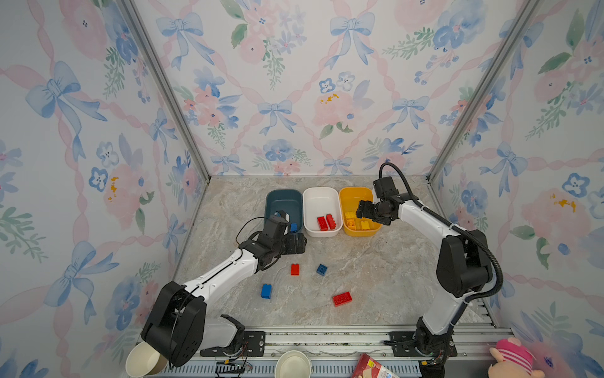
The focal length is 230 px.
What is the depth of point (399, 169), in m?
0.718
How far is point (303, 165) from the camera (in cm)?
121.6
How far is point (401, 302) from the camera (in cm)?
84.3
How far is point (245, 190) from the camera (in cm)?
117.8
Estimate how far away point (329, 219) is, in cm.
103.0
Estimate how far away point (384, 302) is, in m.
0.841
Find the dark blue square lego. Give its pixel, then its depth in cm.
(321, 269), 89.9 cm
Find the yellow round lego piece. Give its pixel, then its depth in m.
(350, 222), 1.006 m
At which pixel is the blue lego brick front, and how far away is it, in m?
(266, 289), 0.853 m
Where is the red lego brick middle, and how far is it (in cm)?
(332, 224), 102.4 cm
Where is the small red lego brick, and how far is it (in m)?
(295, 268), 0.915 m
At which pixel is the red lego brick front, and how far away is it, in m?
(340, 300), 0.832 m
